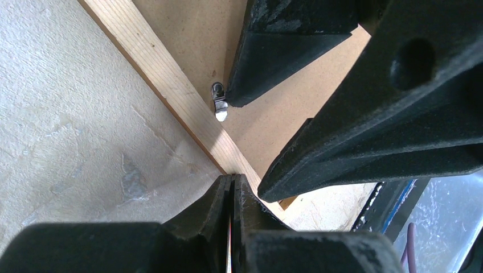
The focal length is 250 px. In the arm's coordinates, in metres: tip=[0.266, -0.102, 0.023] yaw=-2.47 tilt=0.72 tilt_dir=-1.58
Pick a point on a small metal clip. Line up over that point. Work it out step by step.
Small metal clip: pixel (217, 87)
Where the gripper would land: (219, 168)
Gap right in the image ≈ -0.004 m
Gap up in the image ≈ 0.054 m
Image right, in the arm's axes = (cos(yaw), sin(yaw)) = (cos(-2.47), sin(-2.47)) = (-0.783, -0.622)
Image up, in the arm's axes = (-sin(yaw), cos(yaw)) = (0.622, -0.783)
Move = gap right × image right + gap up × image up = -0.004 × (-0.783, -0.622) + 0.054 × (0.622, -0.783) = (0.037, -0.040) m
Goal = tip + move = (0.266, -0.102) + (0.037, -0.040) = (0.303, -0.142) m
Length of the move = √(0.037² + (-0.040)²) = 0.054 m
Already lined up (within 0.02 m)? 0.054 ≥ 0.02, so no
